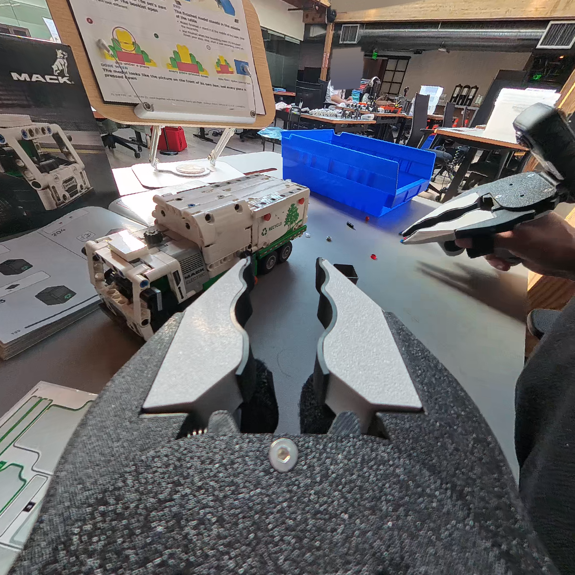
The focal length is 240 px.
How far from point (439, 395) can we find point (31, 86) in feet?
1.510

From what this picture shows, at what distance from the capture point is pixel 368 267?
0.336m

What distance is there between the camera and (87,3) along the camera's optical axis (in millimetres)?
335

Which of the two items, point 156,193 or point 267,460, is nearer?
point 267,460

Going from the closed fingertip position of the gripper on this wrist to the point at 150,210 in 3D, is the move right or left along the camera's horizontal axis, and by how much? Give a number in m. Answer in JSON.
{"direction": "left", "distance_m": 0.210}

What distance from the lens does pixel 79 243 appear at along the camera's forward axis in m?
0.292

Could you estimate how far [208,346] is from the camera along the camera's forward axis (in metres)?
0.079

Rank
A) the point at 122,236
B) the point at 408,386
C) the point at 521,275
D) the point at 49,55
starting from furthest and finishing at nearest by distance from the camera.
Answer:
1. the point at 521,275
2. the point at 49,55
3. the point at 122,236
4. the point at 408,386

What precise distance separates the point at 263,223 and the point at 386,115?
453.1cm

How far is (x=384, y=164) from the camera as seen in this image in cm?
42.0

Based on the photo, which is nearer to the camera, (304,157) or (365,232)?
(365,232)

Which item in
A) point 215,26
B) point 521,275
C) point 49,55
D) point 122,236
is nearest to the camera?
point 122,236

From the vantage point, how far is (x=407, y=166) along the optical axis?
0.573 metres

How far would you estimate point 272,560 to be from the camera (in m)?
0.038

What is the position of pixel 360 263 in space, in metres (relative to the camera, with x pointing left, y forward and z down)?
(-0.103, 0.342, -0.034)

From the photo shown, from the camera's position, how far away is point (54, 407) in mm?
161

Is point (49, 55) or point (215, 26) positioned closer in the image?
point (49, 55)

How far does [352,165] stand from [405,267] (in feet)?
0.780

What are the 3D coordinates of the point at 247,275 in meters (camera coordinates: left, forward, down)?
(0.020, 0.122, -0.006)

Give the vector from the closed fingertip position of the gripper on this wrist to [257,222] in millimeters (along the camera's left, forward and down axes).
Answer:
(29, 82, -49)

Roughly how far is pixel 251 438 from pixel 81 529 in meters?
0.031

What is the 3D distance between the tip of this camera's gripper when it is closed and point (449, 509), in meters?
0.126

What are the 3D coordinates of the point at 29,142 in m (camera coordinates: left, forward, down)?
(0.304, 0.284, -0.170)

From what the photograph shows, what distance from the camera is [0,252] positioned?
0.879ft

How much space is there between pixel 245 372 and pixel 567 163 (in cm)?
37.3

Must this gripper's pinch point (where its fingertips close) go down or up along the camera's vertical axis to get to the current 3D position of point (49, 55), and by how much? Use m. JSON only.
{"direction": "up", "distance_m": 0.246}

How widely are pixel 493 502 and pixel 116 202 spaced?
0.472 metres
